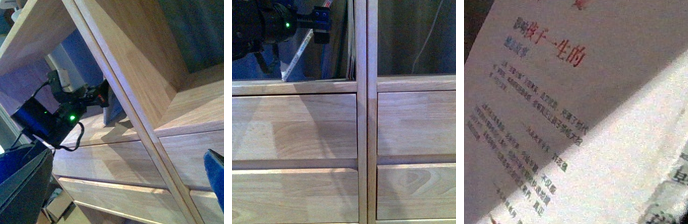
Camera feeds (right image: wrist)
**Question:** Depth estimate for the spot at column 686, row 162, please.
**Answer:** approximately 9.1cm

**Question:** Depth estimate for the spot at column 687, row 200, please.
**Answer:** approximately 9.4cm

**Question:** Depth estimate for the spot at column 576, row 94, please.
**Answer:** approximately 12.6cm

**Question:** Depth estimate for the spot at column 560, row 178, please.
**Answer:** approximately 11.9cm

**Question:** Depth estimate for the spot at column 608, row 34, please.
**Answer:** approximately 12.2cm

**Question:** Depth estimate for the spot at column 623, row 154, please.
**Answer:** approximately 10.1cm

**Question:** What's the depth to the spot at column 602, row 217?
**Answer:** approximately 10.1cm

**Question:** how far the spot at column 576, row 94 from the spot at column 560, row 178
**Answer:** approximately 2.5cm

